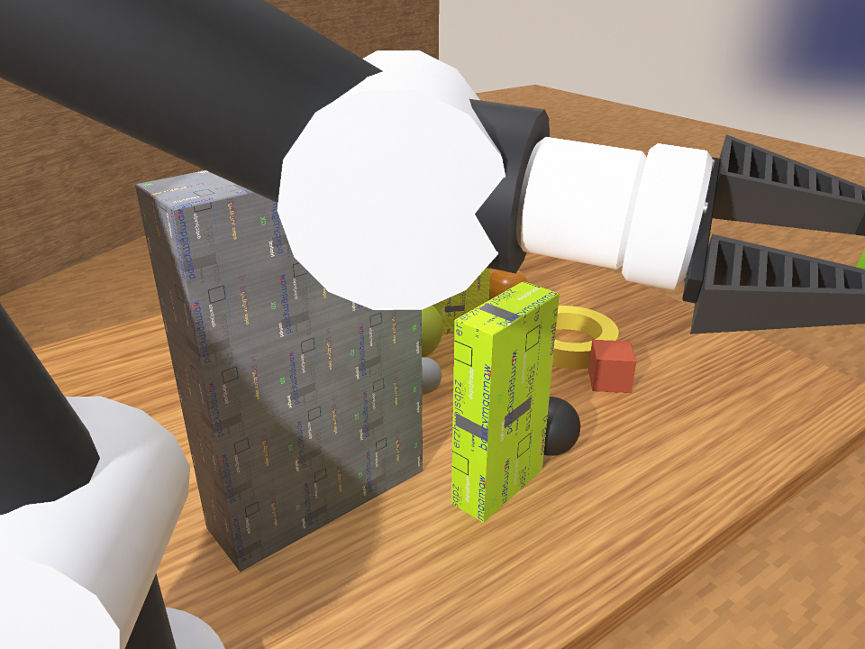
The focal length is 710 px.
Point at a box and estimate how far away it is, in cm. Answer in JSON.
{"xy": [276, 370], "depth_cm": 51.0}
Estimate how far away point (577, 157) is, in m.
0.320
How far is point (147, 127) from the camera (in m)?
0.295
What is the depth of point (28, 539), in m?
0.308
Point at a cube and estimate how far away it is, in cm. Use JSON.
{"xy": [612, 366], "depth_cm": 76.8}
